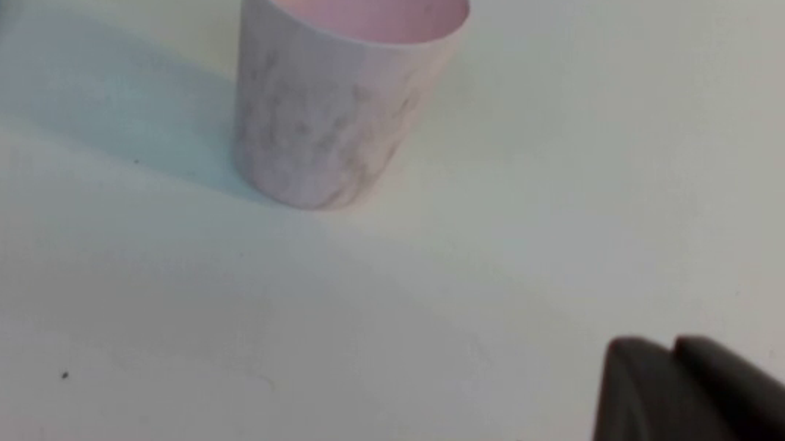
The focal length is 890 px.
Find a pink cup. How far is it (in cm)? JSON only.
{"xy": [352, 16], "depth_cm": 34.4}
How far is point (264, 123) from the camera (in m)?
0.314
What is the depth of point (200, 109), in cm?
36.9
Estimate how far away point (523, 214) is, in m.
0.370
